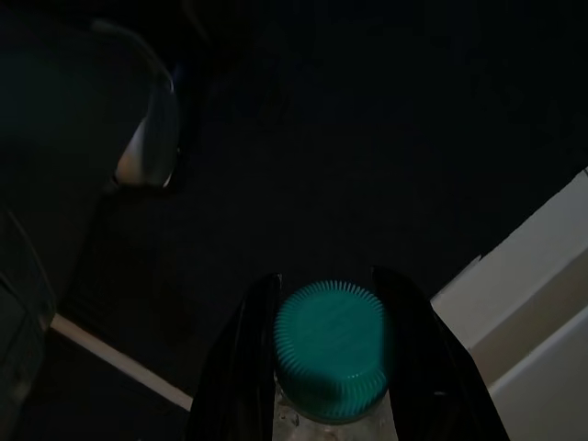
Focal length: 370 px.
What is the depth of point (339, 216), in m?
0.576
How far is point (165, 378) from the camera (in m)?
0.648
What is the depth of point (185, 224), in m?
0.560
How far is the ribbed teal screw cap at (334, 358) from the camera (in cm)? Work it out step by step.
Actual size ≈ 3.1 cm
Endpoints: (330, 281), (338, 422)
Size in the image = √((338 − 330)² + (422 − 281)²) = 141 px
Depth = focal length × actual size ÷ size in the image = 370 × 3.1 ÷ 141 = 8.1 cm
